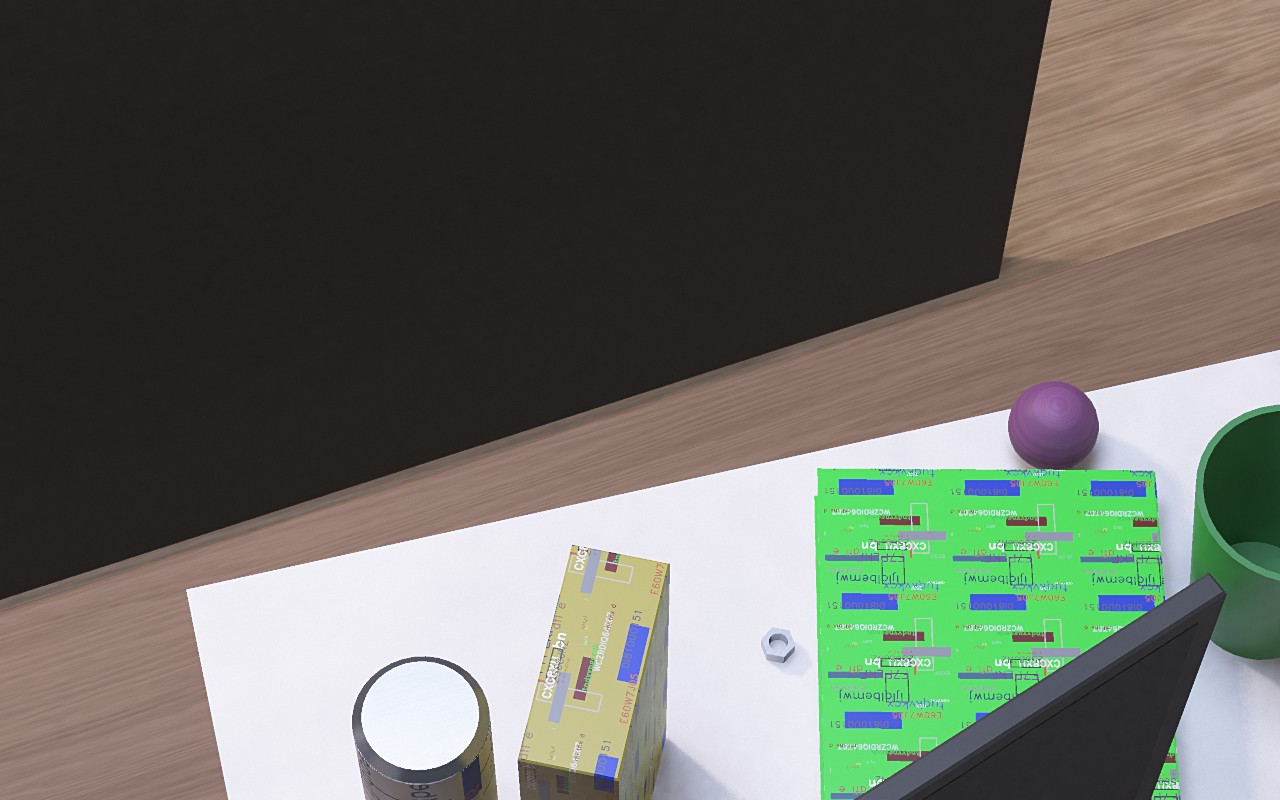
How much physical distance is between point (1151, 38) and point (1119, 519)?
1.038 meters

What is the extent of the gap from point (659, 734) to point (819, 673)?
0.292ft

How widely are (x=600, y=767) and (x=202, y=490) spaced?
0.979 meters

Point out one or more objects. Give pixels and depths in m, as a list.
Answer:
- ball (1053,426): 1.433 m
- nut (778,636): 1.422 m

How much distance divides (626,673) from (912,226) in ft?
3.284

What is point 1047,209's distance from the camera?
2.329 metres

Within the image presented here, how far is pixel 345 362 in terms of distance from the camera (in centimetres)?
207.8

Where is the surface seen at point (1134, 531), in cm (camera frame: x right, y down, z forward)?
(21.3, 5.7, 142.1)

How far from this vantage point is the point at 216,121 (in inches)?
71.11

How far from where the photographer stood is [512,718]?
140.8 centimetres

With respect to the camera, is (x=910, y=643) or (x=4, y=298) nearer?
(x=910, y=643)

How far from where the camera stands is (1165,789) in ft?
4.474

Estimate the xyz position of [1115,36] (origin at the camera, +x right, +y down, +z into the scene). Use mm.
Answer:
(346, -264, 2400)

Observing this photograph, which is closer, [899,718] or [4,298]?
[899,718]

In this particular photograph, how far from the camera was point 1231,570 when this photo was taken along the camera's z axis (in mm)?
1343

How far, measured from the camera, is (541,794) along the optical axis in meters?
1.241

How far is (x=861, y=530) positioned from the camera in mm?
1420

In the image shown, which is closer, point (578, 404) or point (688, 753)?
point (688, 753)
